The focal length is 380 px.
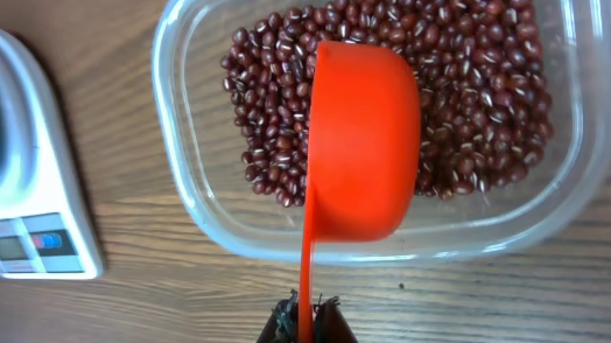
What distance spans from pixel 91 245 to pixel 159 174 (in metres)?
0.097

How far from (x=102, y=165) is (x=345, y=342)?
0.965ft

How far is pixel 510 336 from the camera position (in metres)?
0.184

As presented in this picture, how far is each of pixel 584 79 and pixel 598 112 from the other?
0.048 ft

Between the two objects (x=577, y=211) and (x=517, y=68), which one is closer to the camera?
(x=517, y=68)

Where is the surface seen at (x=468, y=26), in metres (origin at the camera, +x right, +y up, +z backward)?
(0.062, 0.055, -0.142)

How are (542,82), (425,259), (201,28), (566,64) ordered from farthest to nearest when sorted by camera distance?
(201,28)
(425,259)
(566,64)
(542,82)

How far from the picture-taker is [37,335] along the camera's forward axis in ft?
1.326

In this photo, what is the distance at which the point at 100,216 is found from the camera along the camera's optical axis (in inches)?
12.53

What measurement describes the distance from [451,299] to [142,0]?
0.875ft

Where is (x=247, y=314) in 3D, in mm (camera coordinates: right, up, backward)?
(-40, -100, -262)

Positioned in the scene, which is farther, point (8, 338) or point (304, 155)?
point (8, 338)

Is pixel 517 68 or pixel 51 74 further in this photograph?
pixel 51 74

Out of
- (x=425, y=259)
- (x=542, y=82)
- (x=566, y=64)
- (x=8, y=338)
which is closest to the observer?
(x=542, y=82)

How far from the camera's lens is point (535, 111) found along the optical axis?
13.3 cm

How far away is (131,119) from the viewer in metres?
0.282

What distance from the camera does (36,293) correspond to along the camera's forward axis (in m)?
0.390

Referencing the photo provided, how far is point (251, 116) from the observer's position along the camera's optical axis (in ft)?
0.608

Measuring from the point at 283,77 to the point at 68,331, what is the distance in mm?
365

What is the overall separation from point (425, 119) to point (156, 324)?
10.75 inches

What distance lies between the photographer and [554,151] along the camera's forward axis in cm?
16.3

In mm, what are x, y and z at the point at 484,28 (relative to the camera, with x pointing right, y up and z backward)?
(67, 53, -140)

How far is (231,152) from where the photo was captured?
244 mm
